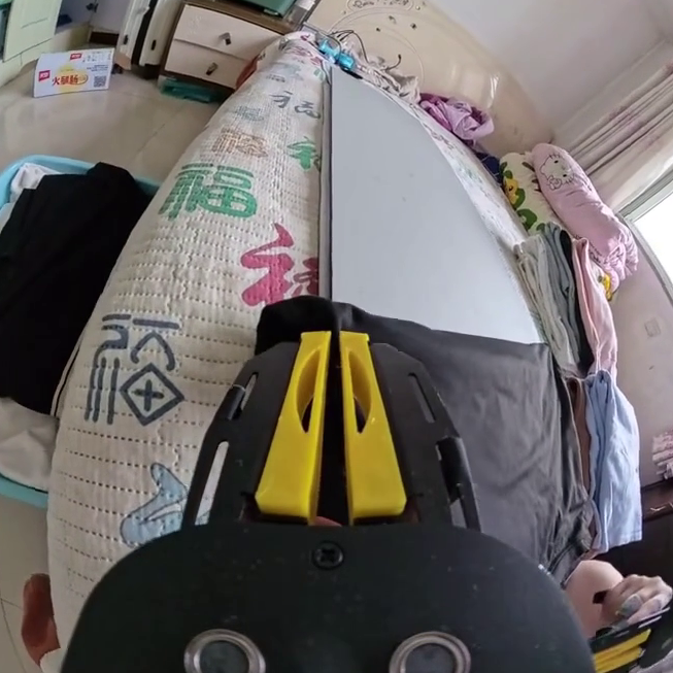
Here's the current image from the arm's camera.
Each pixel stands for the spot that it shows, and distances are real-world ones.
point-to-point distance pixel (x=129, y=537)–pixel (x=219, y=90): 1.671 meters.
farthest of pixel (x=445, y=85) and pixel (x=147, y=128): Pixel (x=445, y=85).
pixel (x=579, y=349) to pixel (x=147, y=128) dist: 1.671 meters.
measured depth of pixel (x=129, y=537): 0.104 meters.
